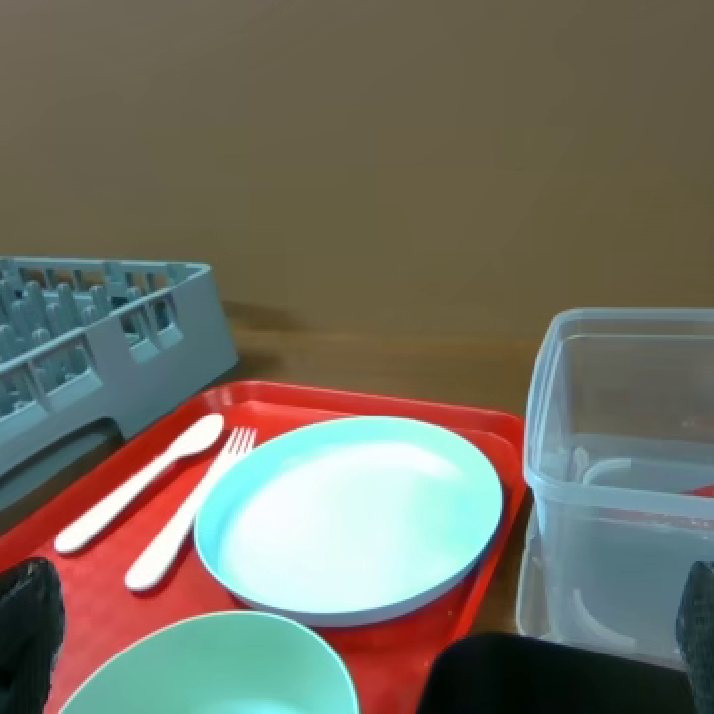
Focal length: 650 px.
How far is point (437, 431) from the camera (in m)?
0.446
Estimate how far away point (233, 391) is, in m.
0.563
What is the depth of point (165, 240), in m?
0.714
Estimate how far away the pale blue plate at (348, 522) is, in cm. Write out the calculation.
Physical size: about 17.9 cm
Opposite edges: (200, 552), (501, 492)
Size in pixels = sqrt((501 - 200)^2 + (552 - 492)^2) = 307 px
Depth = focal length * physical size / size in pixels = 650 * 17.9 / 307 = 37.9 cm
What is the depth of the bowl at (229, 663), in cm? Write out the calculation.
Physical size: about 9.8 cm
Opposite edges: (106, 662), (342, 662)
Size in pixels = 342 - 106 = 236 px
Depth = focal length * physical size / size in pixels = 650 * 9.8 / 236 = 27.0 cm
